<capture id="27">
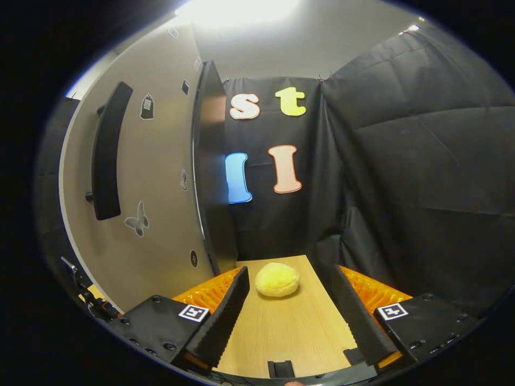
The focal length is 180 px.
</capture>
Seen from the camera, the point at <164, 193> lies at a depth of 25.9 cm.
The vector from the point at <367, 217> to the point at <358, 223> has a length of 7.4 cm.
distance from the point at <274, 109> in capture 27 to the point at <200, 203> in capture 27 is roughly 80.8 cm
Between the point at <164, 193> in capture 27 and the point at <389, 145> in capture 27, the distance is 69.4 cm.
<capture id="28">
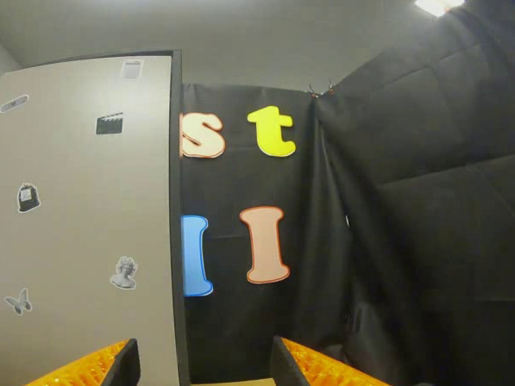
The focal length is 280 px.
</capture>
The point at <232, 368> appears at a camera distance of 74.3 cm.
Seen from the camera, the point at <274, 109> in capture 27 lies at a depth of 90.4 cm.
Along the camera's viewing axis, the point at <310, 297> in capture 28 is 88.7 cm out.
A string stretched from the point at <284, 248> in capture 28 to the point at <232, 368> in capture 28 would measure 50.9 cm.
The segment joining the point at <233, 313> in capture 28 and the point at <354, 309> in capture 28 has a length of 42.1 cm.
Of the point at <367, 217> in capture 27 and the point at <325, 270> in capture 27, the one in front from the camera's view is the point at <367, 217> in capture 27.
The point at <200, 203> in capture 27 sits 39.4 cm from the camera.
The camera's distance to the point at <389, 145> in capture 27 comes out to 46.9 cm.
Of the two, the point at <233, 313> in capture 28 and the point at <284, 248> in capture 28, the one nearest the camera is the point at <233, 313> in capture 28.
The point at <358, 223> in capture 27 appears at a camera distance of 70.6 cm.
